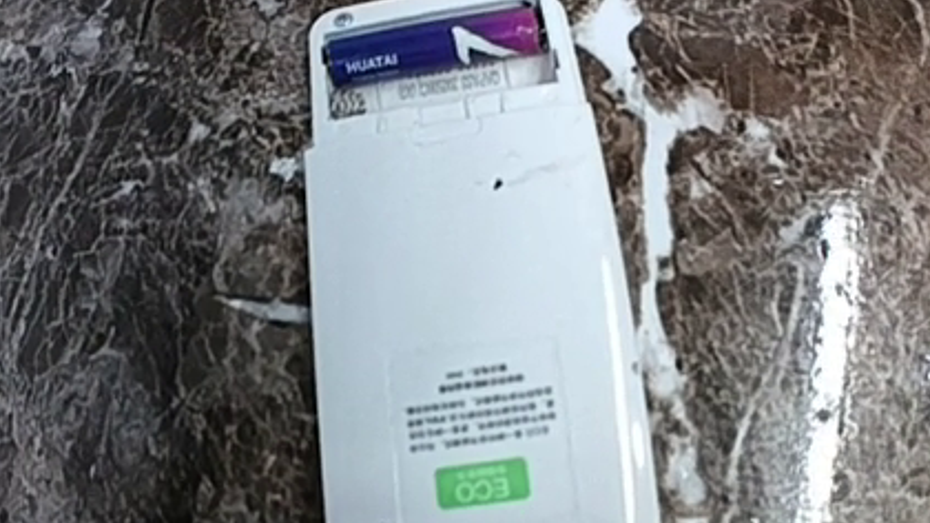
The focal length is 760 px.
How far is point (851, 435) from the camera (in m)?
0.12
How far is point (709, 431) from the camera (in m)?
0.13
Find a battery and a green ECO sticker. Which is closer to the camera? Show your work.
Battery: at (490, 34), depth ~ 14.3 cm
Green ECO sticker: at (490, 482), depth ~ 11.8 cm
Depths: 11.8 < 14.3
Answer: green ECO sticker
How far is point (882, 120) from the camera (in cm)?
13.3
